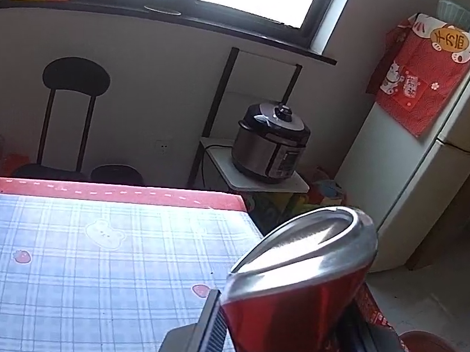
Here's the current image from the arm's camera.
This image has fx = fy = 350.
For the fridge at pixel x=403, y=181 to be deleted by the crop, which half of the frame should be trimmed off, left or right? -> Right
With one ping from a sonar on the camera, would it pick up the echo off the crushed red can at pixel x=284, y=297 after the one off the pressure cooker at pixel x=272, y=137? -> No
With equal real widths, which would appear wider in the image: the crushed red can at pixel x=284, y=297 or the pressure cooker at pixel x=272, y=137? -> The crushed red can
